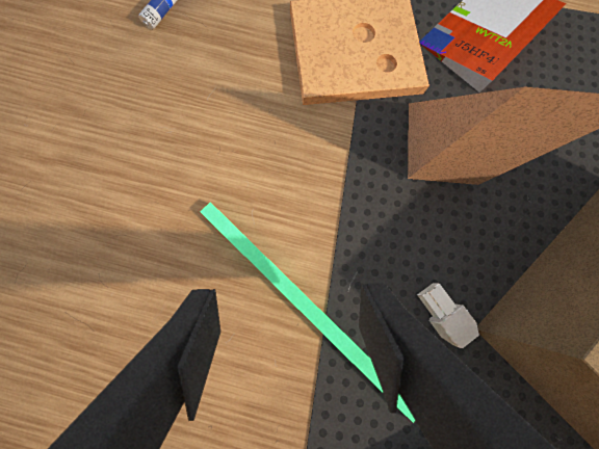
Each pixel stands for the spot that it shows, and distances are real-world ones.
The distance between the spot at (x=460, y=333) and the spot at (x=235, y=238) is 129 millimeters.
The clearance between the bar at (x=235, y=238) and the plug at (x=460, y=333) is 36 millimeters.
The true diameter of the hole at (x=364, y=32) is 15 millimeters.
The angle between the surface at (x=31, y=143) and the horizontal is 0 degrees.
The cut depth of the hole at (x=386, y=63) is 4 millimeters.
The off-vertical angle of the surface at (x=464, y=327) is 88 degrees.
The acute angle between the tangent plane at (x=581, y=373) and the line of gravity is 0 degrees.
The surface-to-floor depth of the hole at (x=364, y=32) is 3 millimeters.
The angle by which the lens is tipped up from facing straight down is 11 degrees.
